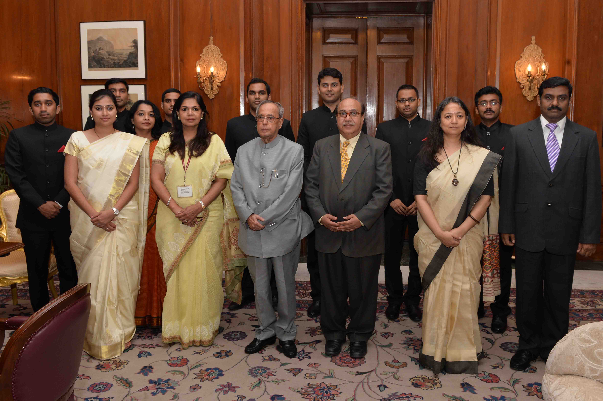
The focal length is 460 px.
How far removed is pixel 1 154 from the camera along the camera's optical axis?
19.0ft

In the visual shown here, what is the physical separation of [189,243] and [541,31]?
4.80m

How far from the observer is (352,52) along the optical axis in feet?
21.8

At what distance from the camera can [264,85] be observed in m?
3.96

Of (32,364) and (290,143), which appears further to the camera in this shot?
(290,143)

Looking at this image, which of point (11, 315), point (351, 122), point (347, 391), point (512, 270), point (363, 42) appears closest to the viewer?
point (347, 391)

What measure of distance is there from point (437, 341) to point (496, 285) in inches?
23.8

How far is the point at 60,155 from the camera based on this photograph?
355 cm

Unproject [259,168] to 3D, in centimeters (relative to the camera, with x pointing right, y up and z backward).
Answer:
(-28, 21, -308)

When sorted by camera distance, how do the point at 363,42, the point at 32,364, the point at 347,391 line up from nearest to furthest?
1. the point at 32,364
2. the point at 347,391
3. the point at 363,42

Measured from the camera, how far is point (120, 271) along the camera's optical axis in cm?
316

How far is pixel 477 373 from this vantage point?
9.28ft

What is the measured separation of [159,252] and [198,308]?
516 millimetres

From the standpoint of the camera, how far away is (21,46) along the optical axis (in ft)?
19.1

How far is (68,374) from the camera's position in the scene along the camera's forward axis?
1542 mm

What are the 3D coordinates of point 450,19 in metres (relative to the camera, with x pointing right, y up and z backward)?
(1.80, 2.19, -5.54)

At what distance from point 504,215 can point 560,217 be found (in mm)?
316

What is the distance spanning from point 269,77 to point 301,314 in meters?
3.11

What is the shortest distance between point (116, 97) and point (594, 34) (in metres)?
5.35

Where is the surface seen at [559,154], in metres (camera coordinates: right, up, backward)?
(1.58, 0.28, -2.81)

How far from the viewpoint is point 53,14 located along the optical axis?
19.1 feet

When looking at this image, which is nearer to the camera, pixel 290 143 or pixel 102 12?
pixel 290 143

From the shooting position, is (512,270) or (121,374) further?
(512,270)
